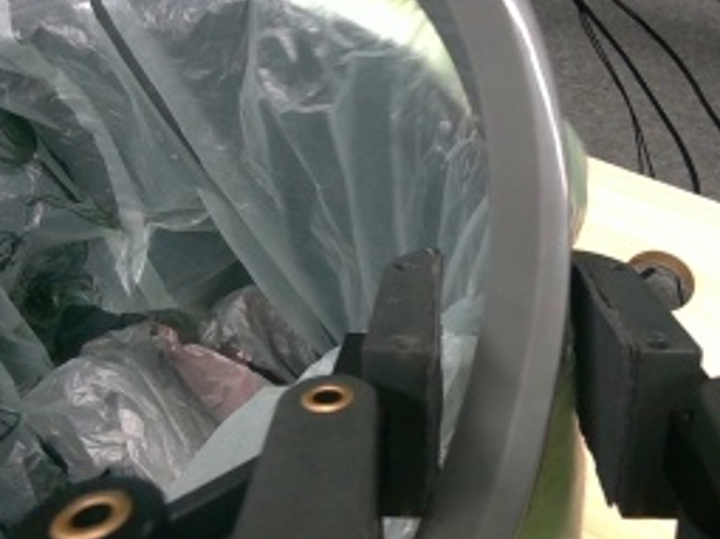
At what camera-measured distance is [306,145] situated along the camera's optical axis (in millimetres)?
211

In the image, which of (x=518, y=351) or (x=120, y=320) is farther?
(x=120, y=320)

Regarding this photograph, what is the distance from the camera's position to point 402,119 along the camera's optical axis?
169 millimetres

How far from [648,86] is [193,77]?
1336 millimetres

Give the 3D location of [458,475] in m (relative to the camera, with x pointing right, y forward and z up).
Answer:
(0.013, 0.079, -0.027)

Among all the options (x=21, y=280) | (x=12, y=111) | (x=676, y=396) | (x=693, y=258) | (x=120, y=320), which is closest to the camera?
(x=676, y=396)

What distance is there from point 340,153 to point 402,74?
0.043 metres

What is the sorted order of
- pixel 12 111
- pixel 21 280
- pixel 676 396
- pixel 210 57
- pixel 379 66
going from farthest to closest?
pixel 21 280 > pixel 12 111 > pixel 210 57 > pixel 379 66 > pixel 676 396

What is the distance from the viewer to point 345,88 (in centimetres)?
18.4

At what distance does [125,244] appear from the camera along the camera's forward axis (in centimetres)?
27.3

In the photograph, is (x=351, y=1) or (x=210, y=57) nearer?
(x=351, y=1)

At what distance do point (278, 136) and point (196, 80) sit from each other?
0.035m

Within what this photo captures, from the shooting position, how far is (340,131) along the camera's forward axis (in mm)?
194

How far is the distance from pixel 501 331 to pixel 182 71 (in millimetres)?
178

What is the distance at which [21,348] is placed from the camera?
276 millimetres

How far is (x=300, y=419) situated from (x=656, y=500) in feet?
0.145

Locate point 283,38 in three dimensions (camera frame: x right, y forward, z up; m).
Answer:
(-0.023, 0.195, 0.072)

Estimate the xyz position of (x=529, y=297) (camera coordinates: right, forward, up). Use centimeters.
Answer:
(2.3, 8.2, -0.4)

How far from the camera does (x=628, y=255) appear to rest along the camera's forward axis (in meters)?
0.421

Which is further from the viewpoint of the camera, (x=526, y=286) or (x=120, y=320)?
(x=120, y=320)

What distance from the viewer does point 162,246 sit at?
27.3cm

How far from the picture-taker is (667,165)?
3.899ft

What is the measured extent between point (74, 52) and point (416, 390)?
8.07 inches
